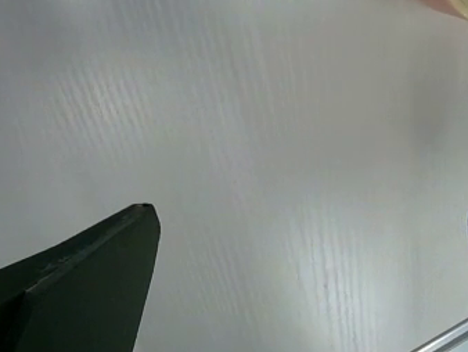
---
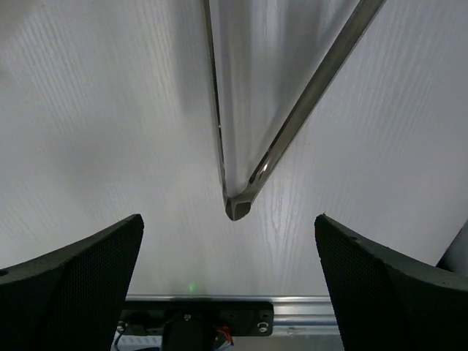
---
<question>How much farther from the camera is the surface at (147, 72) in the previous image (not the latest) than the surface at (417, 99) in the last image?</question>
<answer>6.4 centimeters</answer>
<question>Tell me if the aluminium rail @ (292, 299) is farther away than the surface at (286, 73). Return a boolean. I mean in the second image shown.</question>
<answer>true</answer>
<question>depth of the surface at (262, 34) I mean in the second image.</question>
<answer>15.3 centimeters</answer>
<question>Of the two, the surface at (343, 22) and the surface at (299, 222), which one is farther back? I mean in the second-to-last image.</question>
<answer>the surface at (299, 222)</answer>
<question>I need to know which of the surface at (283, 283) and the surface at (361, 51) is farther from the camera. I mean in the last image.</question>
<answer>the surface at (283, 283)</answer>
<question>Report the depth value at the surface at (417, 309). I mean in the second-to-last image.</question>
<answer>38.1 centimeters</answer>
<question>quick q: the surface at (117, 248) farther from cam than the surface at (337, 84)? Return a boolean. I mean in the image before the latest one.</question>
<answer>false</answer>
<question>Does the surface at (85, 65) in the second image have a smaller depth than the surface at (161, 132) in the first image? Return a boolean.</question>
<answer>true</answer>
